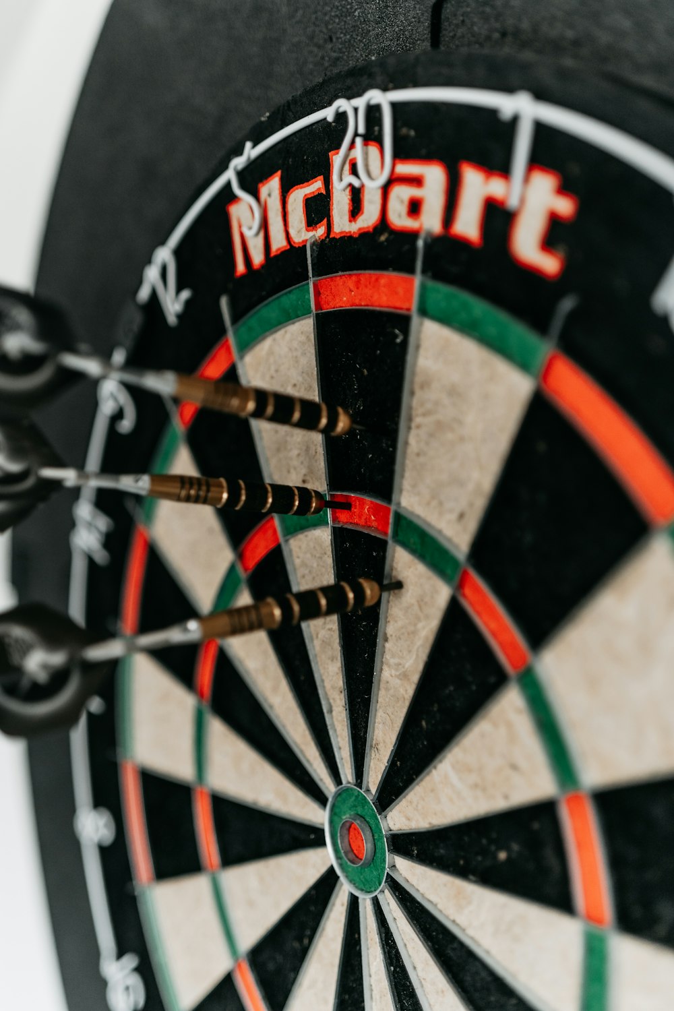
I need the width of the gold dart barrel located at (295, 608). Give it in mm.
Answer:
8
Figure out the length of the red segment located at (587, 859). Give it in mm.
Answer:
35
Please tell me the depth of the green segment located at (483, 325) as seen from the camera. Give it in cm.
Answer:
34.9
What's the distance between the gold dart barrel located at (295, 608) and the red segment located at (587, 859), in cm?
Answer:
10.5
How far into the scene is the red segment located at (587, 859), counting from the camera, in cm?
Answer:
33.4
